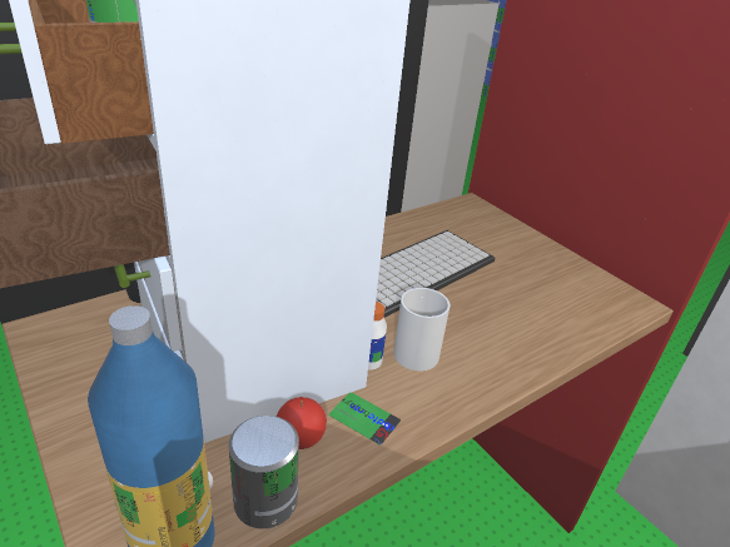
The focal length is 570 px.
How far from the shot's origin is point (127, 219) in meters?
0.541

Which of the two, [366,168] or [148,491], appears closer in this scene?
[148,491]

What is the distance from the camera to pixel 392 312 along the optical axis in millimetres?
971

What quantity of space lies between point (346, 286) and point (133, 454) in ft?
1.030

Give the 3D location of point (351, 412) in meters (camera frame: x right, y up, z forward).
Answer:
(-0.019, -0.193, 0.786)

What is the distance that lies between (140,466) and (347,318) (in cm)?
31.9

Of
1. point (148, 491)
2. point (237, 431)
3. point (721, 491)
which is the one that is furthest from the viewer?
point (721, 491)

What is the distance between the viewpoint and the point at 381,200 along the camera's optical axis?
65.2 centimetres

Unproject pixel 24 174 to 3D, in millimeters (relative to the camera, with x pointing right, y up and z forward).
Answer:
(-420, 122, 697)

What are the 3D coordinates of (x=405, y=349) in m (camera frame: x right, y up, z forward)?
(0.061, -0.115, 0.852)

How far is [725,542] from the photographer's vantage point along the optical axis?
1.331 m

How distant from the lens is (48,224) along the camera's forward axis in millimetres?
508

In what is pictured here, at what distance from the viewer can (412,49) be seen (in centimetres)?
141.0

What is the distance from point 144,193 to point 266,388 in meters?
0.306

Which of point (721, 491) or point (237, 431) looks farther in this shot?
point (721, 491)

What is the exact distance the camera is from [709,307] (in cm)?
194.8

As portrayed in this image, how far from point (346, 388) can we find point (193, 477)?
312mm

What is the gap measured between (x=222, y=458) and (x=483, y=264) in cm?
62.9

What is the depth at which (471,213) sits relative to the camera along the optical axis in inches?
51.42

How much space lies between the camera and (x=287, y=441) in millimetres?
604

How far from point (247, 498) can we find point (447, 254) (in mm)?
650

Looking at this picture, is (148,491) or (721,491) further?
(721,491)

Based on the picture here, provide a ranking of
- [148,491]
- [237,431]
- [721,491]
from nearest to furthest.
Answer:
[148,491]
[237,431]
[721,491]
